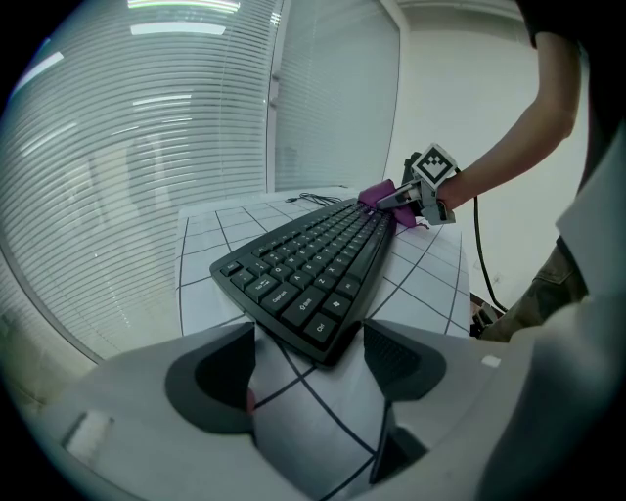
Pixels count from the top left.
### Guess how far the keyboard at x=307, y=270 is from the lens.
Roughly 14.0 cm from the viewpoint.

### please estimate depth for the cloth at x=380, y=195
It's about 33.2 cm away.

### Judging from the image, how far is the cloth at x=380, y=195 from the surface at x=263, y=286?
I get 34.2 cm.

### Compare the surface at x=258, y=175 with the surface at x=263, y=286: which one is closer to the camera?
I'd say the surface at x=263, y=286.

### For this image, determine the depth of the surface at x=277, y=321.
9.9 cm, roughly.

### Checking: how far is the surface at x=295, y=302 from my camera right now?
Approximately 11.0 cm.

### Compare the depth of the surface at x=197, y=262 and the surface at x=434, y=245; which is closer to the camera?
I'd say the surface at x=197, y=262.

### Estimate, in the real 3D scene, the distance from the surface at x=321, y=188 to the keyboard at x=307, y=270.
About 60.7 cm, straight-line.

